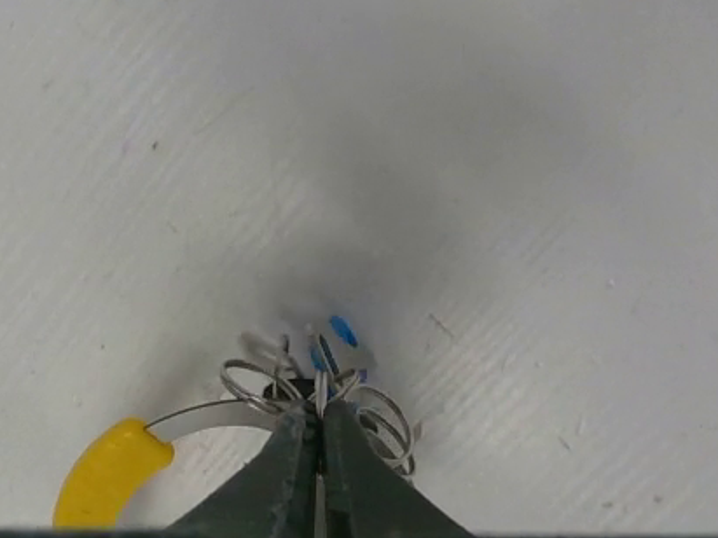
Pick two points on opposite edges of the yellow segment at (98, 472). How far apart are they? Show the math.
Actual span: about 2.1 cm
Opposite edges: (81, 457), (128, 499)
Span in pixels = sqrt((128 - 81)^2 + (499 - 457)^2) = 63 px
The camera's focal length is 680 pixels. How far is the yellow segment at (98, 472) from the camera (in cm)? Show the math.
Depth = focal length * actual span / span in pixels = 680 * 2.1 / 63 = 22.7 cm
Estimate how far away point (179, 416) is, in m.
0.224
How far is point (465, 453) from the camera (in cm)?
23.1
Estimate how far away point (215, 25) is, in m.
0.207
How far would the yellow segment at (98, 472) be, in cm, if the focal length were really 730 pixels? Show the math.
Depth = focal length * actual span / span in pixels = 730 * 2.1 / 63 = 24.3 cm
